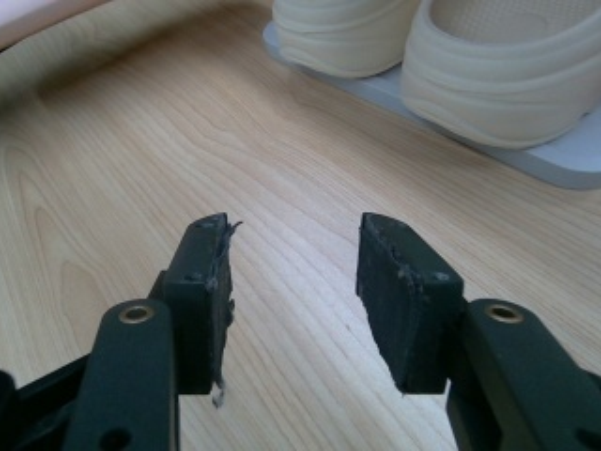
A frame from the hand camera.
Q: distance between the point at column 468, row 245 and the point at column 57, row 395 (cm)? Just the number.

17.7

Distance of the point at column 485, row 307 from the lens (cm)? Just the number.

7.4

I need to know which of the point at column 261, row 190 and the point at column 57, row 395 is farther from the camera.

point at column 261, row 190

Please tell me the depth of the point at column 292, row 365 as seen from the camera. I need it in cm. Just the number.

17.7

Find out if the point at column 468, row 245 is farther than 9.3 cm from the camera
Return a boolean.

True

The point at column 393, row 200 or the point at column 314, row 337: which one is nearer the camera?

point at column 314, row 337

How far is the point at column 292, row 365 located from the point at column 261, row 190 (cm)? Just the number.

10.0

